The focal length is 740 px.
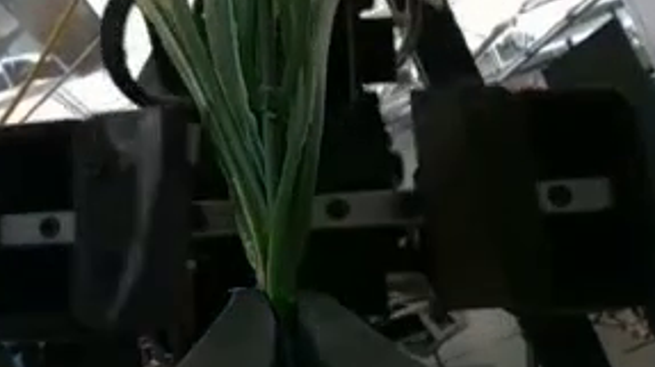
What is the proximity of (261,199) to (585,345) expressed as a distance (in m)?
0.512

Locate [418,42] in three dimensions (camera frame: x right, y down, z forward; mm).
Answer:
(68, -110, 593)

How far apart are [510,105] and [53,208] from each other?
0.408 ft

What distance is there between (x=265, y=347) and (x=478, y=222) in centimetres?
10.7

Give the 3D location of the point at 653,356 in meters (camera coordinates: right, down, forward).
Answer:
(1.798, 0.975, 4.420)

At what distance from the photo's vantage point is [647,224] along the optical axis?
0.202m

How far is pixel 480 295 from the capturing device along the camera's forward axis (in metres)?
0.181

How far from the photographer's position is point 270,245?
12.0cm

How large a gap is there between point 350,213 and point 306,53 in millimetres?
80

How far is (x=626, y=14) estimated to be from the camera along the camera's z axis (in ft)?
13.549

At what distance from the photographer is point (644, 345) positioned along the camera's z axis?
15.438 feet

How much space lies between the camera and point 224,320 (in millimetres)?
93

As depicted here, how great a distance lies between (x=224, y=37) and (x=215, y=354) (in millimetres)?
61

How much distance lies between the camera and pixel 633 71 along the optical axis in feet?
13.059

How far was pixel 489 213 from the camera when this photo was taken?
184 millimetres

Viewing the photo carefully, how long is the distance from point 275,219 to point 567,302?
0.349 feet

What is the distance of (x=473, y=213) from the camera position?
18.4cm

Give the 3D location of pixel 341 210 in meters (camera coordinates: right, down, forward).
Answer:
(0.003, 0.007, 0.203)
